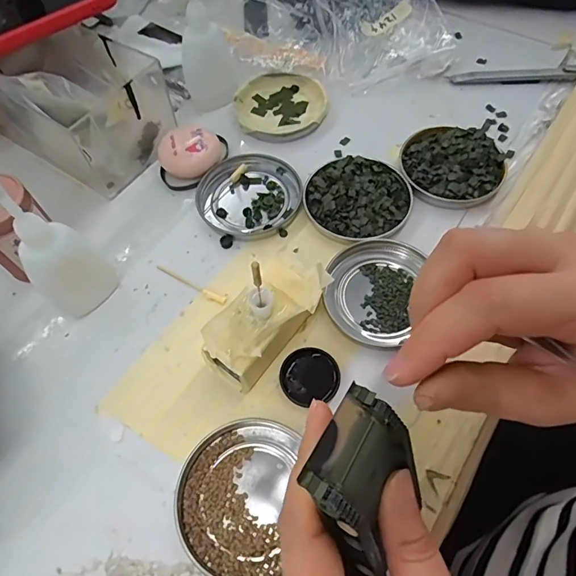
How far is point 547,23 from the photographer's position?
44.1 centimetres

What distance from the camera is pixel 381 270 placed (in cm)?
30.5

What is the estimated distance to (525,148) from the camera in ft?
1.170

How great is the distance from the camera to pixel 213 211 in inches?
13.30

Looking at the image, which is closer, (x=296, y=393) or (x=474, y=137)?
(x=296, y=393)

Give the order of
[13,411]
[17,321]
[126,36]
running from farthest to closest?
[126,36]
[17,321]
[13,411]

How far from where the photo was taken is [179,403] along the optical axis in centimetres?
26.9

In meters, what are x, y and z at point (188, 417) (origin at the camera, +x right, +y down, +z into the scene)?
(-0.060, 0.078, 0.264)

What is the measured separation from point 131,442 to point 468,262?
0.698 feet

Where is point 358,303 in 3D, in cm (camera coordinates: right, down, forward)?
(4.7, 1.0, 29.6)

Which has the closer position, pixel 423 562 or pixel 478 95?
pixel 423 562

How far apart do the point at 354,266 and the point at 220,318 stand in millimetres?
105

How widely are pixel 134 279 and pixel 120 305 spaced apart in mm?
21

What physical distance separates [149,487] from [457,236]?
0.691ft

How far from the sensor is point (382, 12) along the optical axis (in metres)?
0.413

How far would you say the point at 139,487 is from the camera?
0.811 ft

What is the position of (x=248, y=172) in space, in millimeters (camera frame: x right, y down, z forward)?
(-32, -93, 354)

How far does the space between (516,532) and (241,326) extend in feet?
0.791

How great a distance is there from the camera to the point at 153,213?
34.2cm

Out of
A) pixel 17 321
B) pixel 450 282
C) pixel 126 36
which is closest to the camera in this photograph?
pixel 450 282

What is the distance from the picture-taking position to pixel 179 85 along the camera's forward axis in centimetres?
40.6

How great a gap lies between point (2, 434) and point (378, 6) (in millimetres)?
463

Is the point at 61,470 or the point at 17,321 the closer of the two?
the point at 61,470
